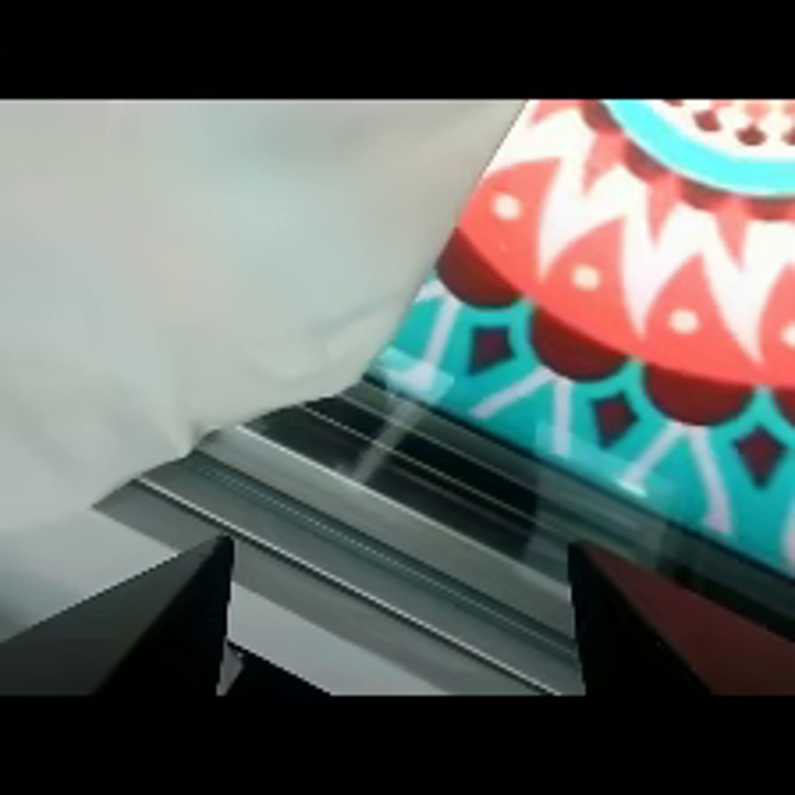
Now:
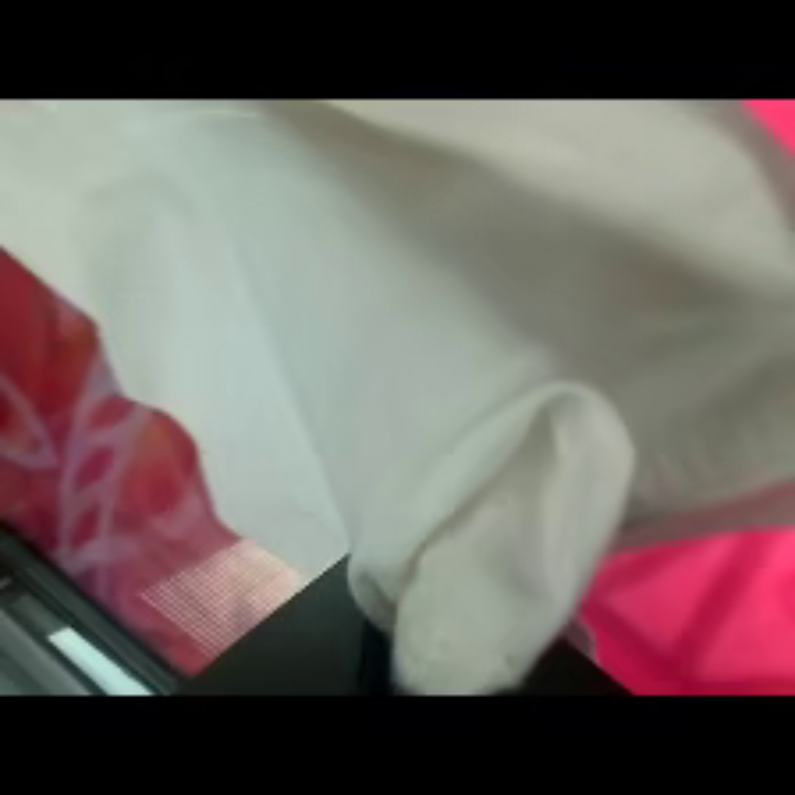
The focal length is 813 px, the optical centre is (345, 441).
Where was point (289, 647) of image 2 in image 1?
on the gripper
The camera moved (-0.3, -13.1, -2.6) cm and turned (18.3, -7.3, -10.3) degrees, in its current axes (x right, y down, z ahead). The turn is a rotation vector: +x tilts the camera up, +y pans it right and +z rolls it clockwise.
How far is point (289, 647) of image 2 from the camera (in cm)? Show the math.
In image 1: it moves with the camera, so can't triangulate
Estimated depth ~ 11.2 cm
